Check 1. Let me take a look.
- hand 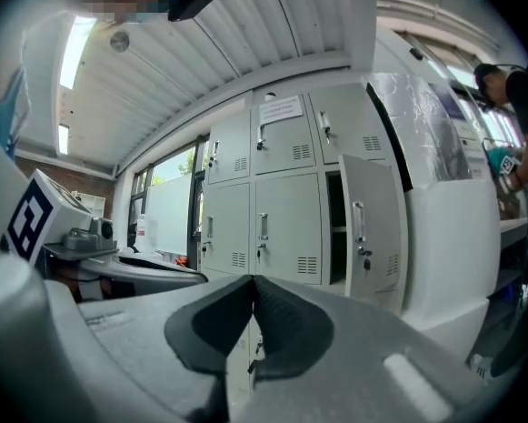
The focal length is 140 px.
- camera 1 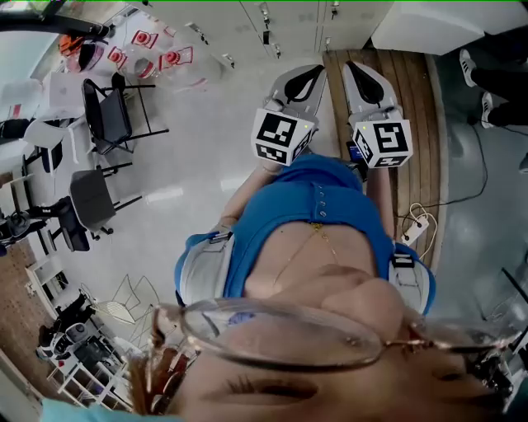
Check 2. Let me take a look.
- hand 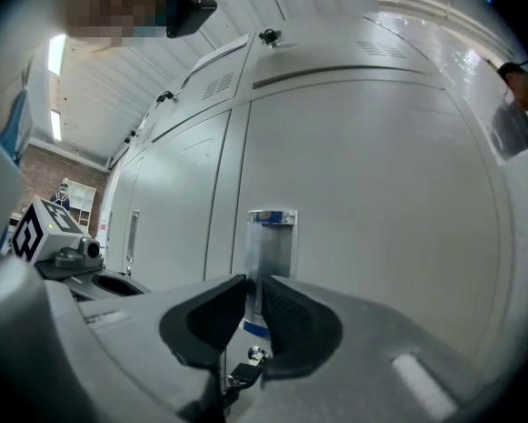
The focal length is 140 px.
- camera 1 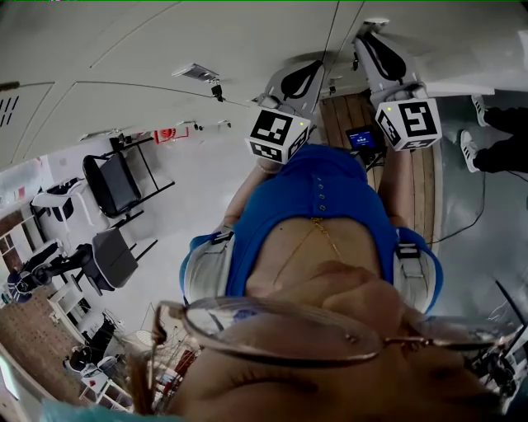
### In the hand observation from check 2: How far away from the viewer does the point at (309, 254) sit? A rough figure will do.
About 0.1m

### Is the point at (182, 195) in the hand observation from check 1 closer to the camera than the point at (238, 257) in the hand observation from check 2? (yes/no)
No

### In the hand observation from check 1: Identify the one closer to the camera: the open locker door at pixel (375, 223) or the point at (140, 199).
The open locker door at pixel (375, 223)

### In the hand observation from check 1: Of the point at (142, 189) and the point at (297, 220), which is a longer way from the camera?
The point at (142, 189)

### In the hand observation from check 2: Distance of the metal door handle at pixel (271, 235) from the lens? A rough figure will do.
About 0.1m

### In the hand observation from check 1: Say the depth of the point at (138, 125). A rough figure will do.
About 1.7m

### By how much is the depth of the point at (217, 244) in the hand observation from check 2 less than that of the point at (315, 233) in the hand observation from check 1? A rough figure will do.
0.4m

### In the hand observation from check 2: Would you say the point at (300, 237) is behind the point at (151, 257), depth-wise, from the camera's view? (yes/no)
No

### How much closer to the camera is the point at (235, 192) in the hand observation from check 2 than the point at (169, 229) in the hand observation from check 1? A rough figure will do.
1.9m

